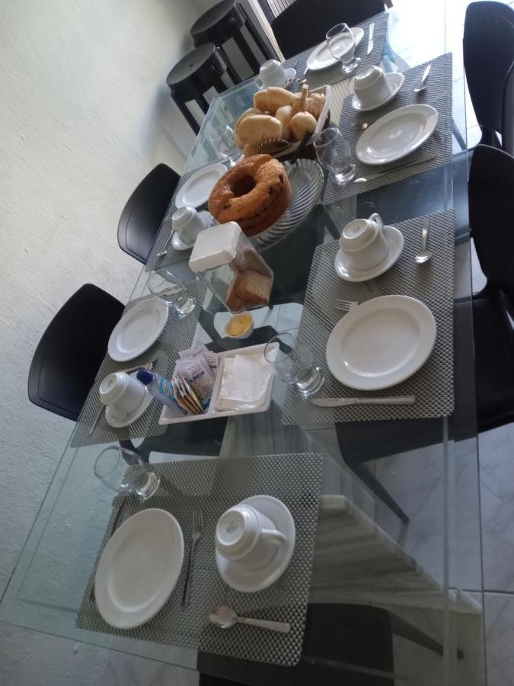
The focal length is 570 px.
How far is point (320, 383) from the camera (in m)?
1.120
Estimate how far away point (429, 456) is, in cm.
100.0
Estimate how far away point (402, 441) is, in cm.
101.4
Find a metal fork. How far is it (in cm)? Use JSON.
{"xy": [191, 553], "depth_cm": 105.3}
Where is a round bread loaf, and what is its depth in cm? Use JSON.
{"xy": [251, 194], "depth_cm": 138.7}
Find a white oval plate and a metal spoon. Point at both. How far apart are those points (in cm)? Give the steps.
White oval plate: pixel (138, 568), depth ≈ 109.7 cm
Metal spoon: pixel (233, 619), depth ≈ 94.1 cm
Difference in the image plane ≈ 18.9 cm
Depth difference = 109.7 - 94.1 = 15.6 cm
Distance = √(difference in the image plane² + depth difference²) = √(18.9² + 15.6²) = 24.5 cm
